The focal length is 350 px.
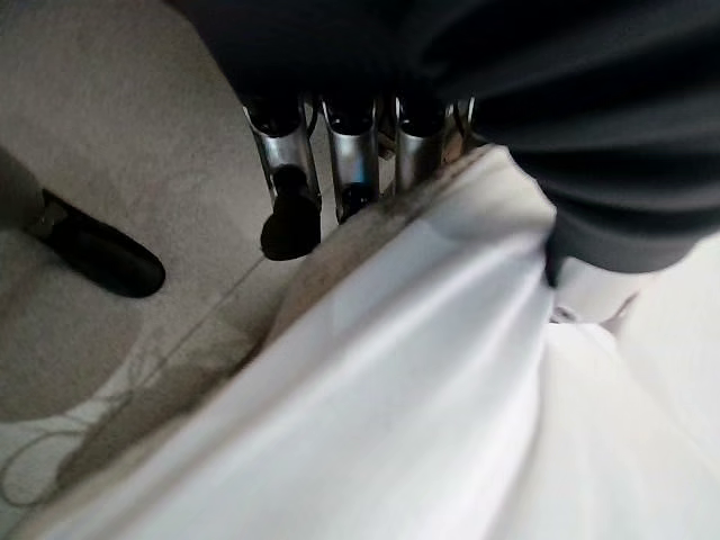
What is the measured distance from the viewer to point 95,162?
1.742 ft

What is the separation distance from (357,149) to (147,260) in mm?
533

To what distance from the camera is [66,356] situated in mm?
505

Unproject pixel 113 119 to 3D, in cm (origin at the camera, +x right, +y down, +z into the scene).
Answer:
(-39.2, -26.2, 54.3)

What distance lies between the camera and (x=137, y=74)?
22.09 inches

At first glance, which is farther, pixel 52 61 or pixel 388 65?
pixel 52 61

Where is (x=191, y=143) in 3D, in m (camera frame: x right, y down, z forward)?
(-0.289, -0.241, 0.581)

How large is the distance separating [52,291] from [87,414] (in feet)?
0.601

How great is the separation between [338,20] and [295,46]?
0.014m

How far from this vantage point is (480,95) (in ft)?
0.216

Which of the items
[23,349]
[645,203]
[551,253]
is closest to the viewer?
[645,203]

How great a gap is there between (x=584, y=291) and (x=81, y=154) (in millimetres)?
676

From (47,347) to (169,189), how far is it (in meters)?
0.285

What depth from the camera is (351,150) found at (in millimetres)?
120

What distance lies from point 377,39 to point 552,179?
0.044 metres

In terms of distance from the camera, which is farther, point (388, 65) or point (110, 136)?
point (110, 136)

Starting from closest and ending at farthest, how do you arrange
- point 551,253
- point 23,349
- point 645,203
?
point 645,203
point 551,253
point 23,349

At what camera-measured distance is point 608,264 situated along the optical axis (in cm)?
9.1

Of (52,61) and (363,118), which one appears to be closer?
(363,118)

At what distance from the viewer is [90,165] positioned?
1.734ft

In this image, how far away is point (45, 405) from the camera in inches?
19.28

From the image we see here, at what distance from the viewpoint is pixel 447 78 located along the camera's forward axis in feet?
0.216

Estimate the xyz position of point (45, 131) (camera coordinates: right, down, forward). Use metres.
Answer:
(-0.469, -0.232, 0.509)
